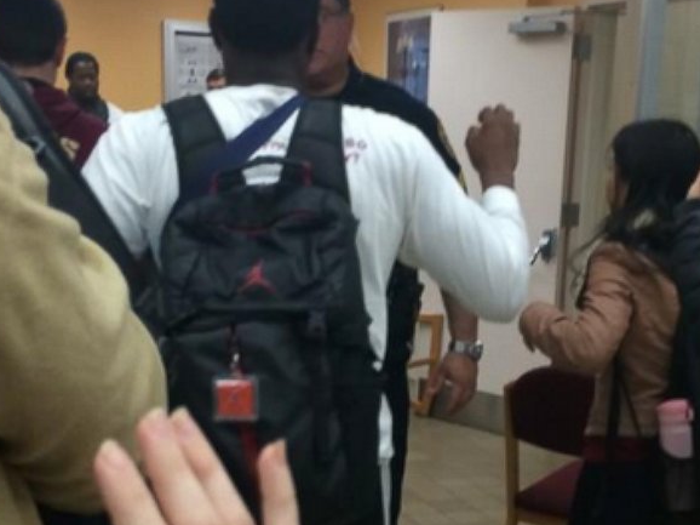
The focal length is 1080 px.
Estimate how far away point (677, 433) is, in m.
2.01
